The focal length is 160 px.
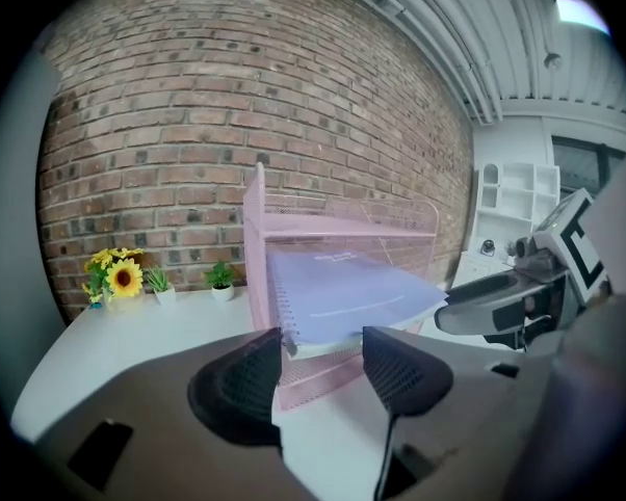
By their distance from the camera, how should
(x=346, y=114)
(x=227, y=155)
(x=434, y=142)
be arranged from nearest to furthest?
1. (x=227, y=155)
2. (x=346, y=114)
3. (x=434, y=142)

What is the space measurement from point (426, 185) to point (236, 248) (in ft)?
3.750

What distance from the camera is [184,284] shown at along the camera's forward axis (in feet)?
1.324

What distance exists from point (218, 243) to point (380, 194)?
0.682m

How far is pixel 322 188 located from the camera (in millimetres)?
539

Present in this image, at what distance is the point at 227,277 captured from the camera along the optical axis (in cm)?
39.9

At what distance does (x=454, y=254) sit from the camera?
1.525 meters

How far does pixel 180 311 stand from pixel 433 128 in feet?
5.326

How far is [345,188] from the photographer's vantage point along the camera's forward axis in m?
0.582

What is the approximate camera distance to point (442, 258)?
129.2 cm

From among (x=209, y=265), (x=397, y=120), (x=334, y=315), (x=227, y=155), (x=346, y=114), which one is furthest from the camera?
(x=397, y=120)

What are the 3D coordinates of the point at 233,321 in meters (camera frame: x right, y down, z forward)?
(-0.181, 0.161, 0.318)

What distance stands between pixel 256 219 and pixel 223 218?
0.393 metres

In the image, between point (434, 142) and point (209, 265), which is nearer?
point (209, 265)

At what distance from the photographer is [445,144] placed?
0.893 metres

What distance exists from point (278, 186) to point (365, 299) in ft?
1.458

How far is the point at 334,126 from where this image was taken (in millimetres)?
488

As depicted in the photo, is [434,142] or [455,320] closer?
[455,320]

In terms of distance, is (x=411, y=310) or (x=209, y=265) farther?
(x=209, y=265)

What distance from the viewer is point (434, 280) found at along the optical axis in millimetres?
1313

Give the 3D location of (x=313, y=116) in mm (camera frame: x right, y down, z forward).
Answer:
(-2, -460, 446)

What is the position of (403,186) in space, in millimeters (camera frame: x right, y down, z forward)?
(489, -350, 741)

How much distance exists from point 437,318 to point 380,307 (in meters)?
0.059
